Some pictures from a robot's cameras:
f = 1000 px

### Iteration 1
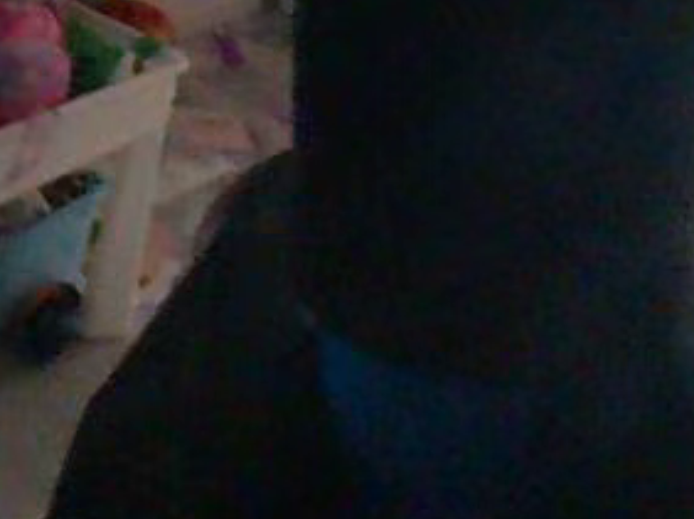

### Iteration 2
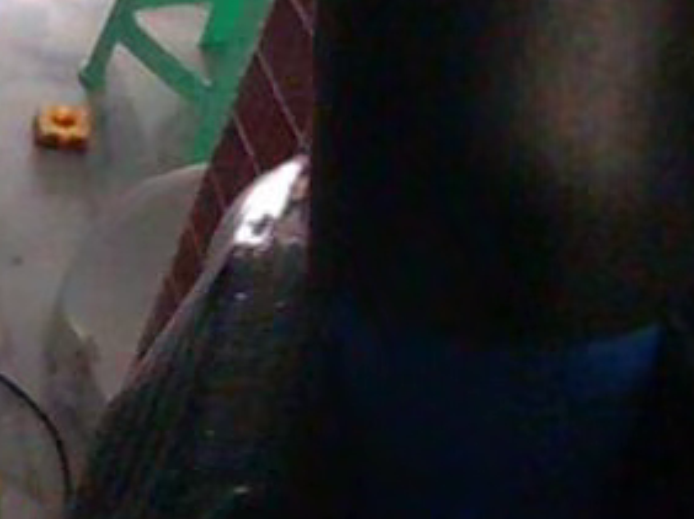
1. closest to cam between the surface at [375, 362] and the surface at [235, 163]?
The surface at [375, 362].
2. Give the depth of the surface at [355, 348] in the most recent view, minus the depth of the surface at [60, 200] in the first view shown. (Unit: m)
-1.223 m.
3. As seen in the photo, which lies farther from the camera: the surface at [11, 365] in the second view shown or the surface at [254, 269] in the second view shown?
The surface at [11, 365] in the second view shown.
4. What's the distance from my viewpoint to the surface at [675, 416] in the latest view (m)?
0.065 m.
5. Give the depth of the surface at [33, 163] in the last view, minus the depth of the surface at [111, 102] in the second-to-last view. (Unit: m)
0.258 m.
